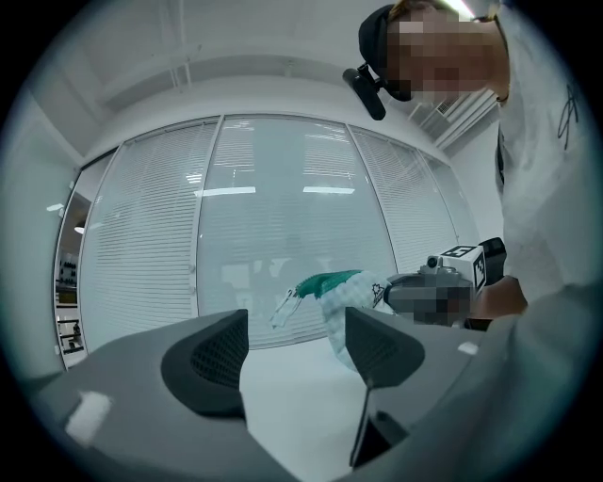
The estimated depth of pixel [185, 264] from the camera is 54.9 centimeters.
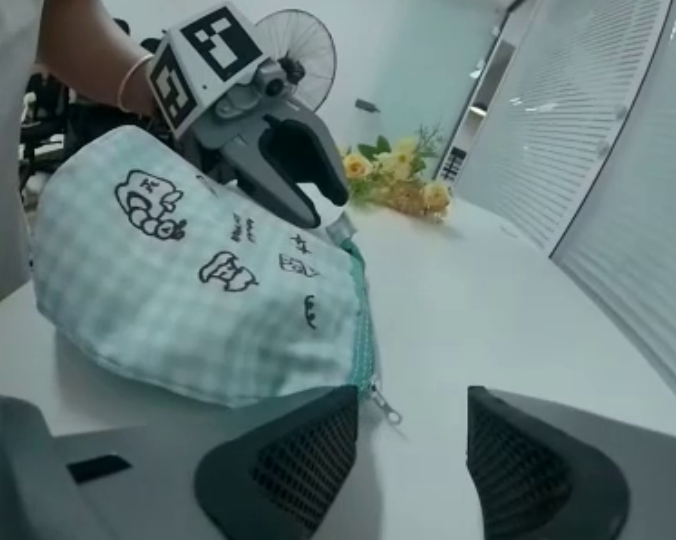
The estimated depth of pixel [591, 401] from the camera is 14.9 centimeters.
